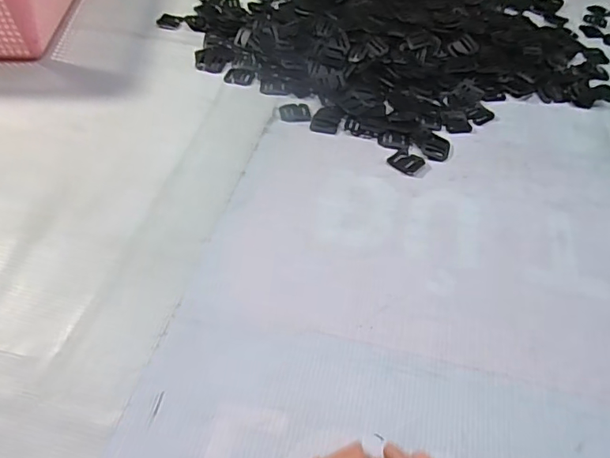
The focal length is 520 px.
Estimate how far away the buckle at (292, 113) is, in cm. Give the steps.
Endpoints: (279, 113), (310, 112)
Actual size ~ 3.7 cm
Size in pixels = sqrt((310 - 279)**2 + (113 - 112)**2) = 31 px
Distance from the camera = focal length * actual size / size in pixels = 520 * 3.7 / 31 = 62.1 cm
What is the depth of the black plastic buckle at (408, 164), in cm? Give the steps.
Endpoints: (389, 156), (421, 169)
Actual size ~ 3.7 cm
Size in pixels = sqrt((421 - 389)**2 + (169 - 156)**2) = 35 px
Distance from the camera = focal length * actual size / size in pixels = 520 * 3.7 / 35 = 55.0 cm
